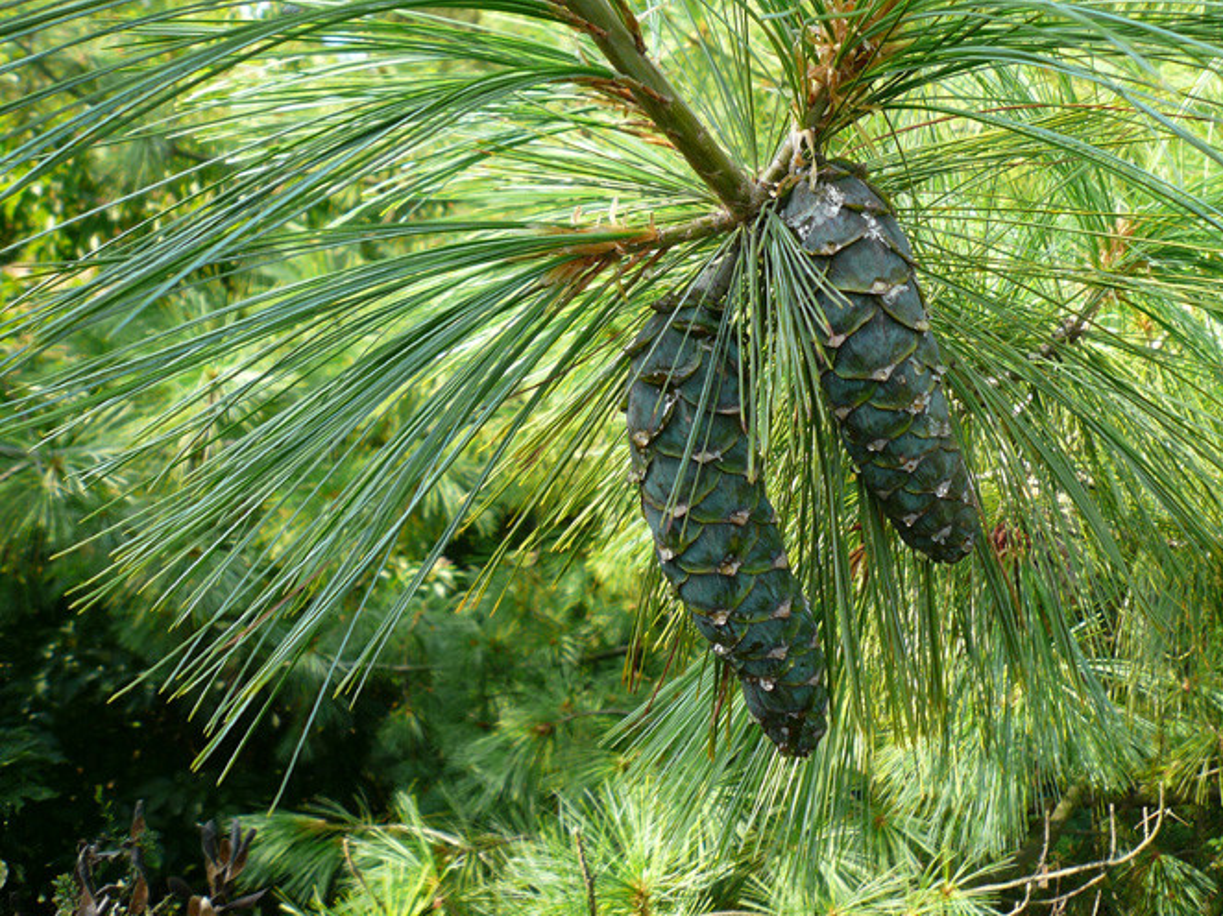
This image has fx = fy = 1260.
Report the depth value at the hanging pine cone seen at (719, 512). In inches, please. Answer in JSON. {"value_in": 16.8}
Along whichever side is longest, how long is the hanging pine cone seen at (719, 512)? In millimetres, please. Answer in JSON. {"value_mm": 160}
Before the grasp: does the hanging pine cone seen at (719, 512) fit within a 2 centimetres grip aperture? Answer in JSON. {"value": false}
